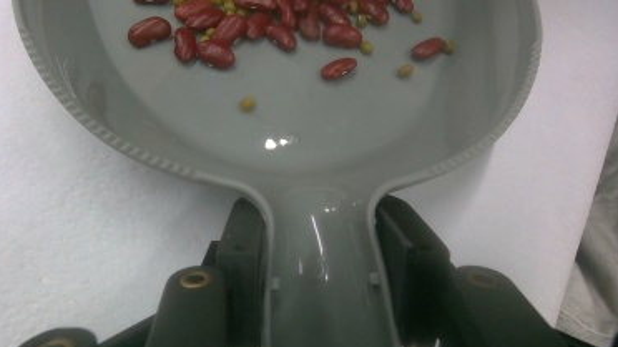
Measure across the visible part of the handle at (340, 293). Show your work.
True span: about 2.6 cm
Edge pixels: (266, 293), (386, 293)
Span in the image = 386 - 266 = 120 px
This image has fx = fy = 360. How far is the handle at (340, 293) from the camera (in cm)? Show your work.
Distance = focal length * true span / span in the image = 360 * 2.6 / 120 = 7.8 cm
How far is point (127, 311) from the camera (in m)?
0.108
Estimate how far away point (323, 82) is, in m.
0.135
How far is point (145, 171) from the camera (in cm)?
11.6
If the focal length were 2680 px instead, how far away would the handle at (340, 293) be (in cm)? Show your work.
Distance = focal length * true span / span in the image = 2680 * 2.6 / 120 = 58.1 cm
